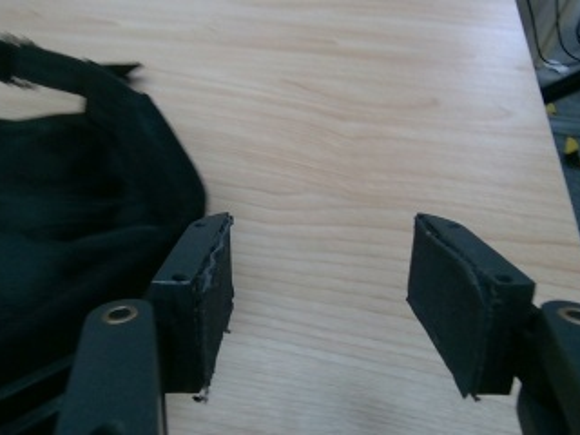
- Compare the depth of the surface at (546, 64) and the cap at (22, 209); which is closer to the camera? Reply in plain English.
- The cap at (22, 209), it seems.
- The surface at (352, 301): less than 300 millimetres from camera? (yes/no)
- yes
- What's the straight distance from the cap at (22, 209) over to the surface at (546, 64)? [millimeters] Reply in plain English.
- Roughly 1483 millimetres in a straight line.
